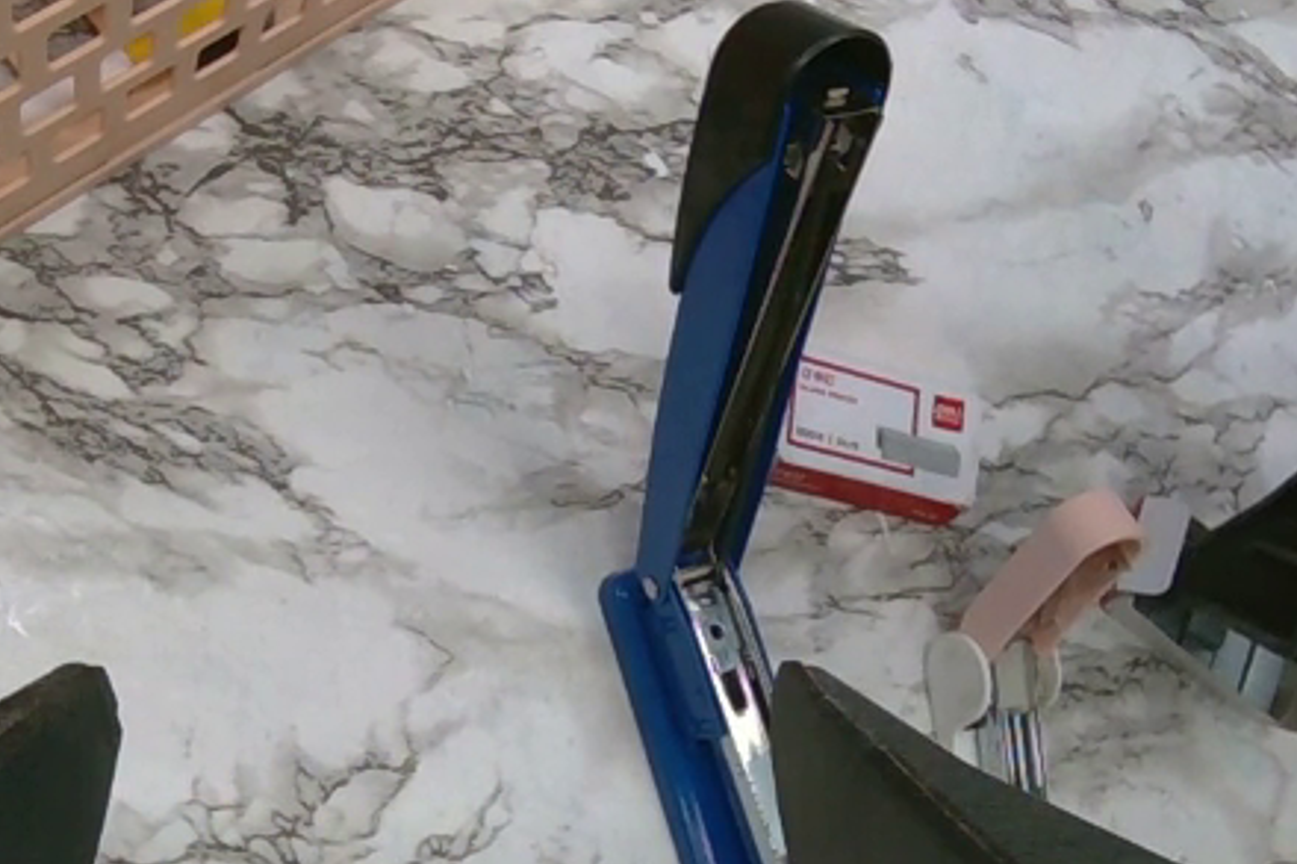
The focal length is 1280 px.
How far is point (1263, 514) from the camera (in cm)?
35.4
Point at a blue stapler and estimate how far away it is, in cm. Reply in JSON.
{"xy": [797, 75], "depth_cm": 22.6}
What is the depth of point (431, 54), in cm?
35.8
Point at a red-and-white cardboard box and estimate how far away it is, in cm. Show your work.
Position in the image: (876, 443)
Edges: (864, 508), (901, 377)
Apparent size = √((901 - 864)² + (508 - 377)²) = 136 px
True size ≈ 4.0 cm
Depth = focal length · true size / apparent size = 1280 · 4.0 / 136 = 37.6 cm
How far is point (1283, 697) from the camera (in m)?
0.375
